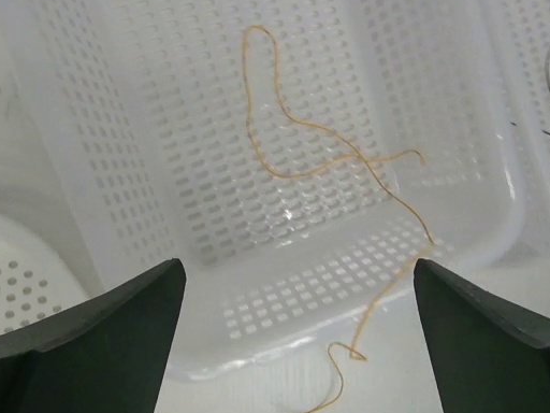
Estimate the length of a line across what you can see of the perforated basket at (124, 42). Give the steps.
True size: about 26.7 cm
Edges: (61, 180), (483, 26)
Size in pixels = sqrt((483 - 61)^2 + (180 - 26)^2) = 449 px
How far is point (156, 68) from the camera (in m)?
0.319
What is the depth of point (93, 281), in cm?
31.9
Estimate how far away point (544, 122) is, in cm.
39.1
